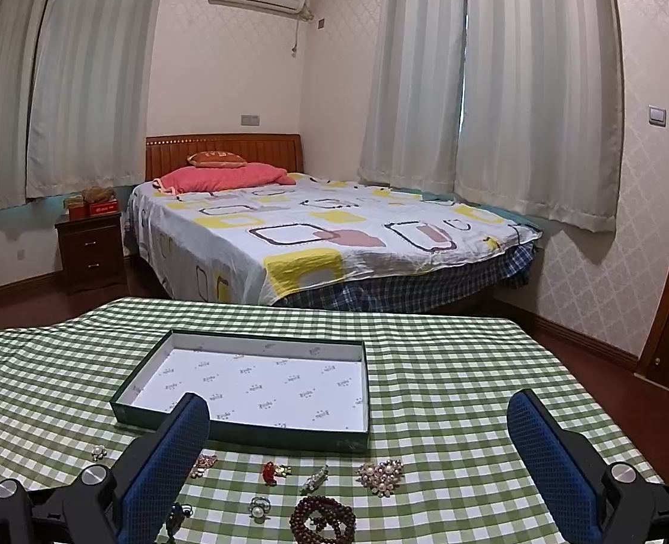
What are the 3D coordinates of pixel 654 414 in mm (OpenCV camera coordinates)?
(1343, 580, 1016)

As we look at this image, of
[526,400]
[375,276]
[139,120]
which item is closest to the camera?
[526,400]

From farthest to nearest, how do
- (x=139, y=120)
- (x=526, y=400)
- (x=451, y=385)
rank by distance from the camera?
(x=139, y=120), (x=451, y=385), (x=526, y=400)

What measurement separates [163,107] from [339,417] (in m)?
2.744

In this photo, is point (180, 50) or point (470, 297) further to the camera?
point (180, 50)

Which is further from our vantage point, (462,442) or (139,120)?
(139,120)

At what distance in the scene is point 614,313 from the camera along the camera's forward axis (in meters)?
1.387

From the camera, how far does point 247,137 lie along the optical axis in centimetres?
283.7

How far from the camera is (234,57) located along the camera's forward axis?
2581 millimetres

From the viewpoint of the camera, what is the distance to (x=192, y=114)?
8.337ft

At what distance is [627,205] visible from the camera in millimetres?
1262

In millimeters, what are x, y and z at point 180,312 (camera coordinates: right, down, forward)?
(-342, 85, 764)

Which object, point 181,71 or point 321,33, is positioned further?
point 321,33

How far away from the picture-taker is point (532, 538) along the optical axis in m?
0.248

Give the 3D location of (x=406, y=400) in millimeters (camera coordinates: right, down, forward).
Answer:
(97, 176, 478)

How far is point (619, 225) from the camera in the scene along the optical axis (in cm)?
131.1

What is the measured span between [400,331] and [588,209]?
4.175 ft

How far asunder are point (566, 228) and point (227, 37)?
9.190 feet

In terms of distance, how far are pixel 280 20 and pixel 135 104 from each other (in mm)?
1485

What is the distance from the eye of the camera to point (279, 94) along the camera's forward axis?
293.6 centimetres

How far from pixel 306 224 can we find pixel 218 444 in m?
0.905

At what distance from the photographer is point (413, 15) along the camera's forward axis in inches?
72.96

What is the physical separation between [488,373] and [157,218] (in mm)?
1645
